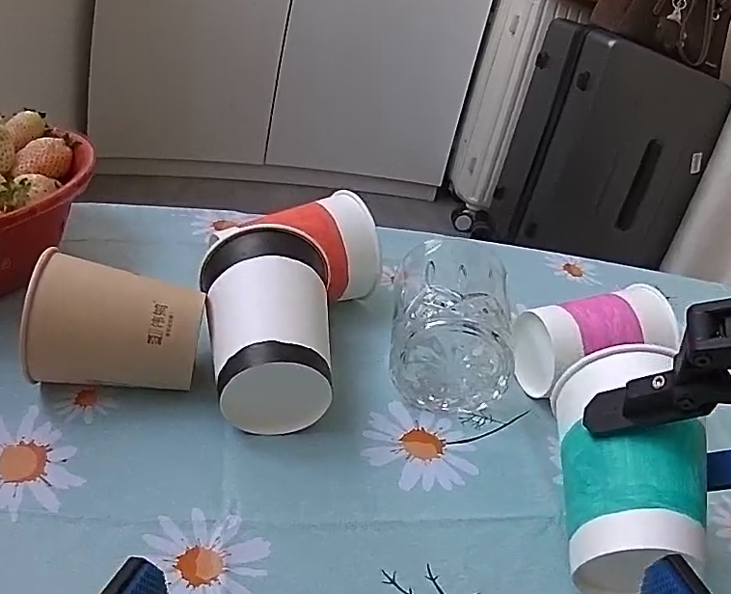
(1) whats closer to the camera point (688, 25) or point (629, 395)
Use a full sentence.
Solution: When point (688, 25) and point (629, 395) are compared by distance to the camera, the closer is point (629, 395).
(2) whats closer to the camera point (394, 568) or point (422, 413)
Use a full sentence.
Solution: When point (394, 568) and point (422, 413) are compared by distance to the camera, the closer is point (394, 568).
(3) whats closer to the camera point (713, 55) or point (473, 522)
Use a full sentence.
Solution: When point (713, 55) and point (473, 522) are compared by distance to the camera, the closer is point (473, 522).
